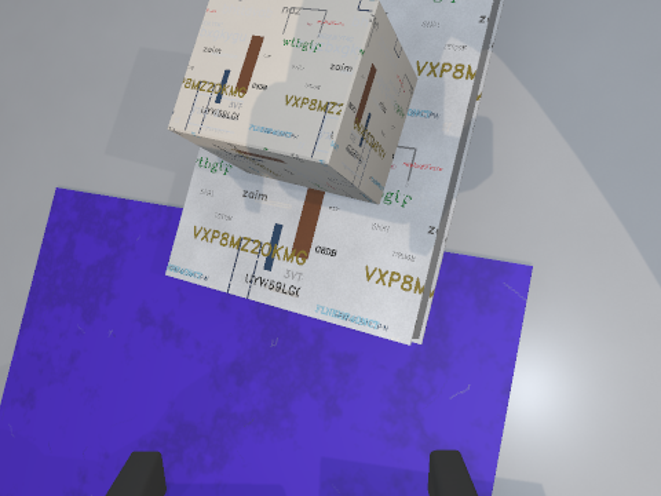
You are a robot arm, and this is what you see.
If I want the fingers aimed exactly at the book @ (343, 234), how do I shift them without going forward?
right 1.2 cm, then up 1.9 cm
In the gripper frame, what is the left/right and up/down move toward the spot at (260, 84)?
left 1.7 cm, then up 8.1 cm
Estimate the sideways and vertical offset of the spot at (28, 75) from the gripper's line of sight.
left 19.6 cm, then up 7.9 cm
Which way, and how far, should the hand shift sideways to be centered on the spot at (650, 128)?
right 13.3 cm
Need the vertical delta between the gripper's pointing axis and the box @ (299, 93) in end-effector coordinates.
up 7.9 cm
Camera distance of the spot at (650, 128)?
approx. 20.8 cm
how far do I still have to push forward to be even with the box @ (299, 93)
approx. 8.4 cm
